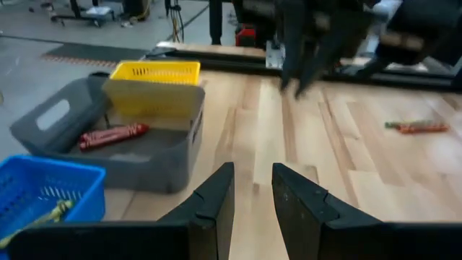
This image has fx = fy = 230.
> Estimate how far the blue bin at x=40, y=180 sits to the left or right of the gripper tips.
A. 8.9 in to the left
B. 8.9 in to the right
A
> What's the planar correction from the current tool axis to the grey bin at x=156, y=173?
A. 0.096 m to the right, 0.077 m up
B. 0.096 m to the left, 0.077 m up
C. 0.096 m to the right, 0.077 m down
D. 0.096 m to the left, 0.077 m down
D
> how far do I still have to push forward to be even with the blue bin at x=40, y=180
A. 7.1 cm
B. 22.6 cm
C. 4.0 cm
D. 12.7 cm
D
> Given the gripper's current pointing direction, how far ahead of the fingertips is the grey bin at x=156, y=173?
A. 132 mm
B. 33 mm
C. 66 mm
A
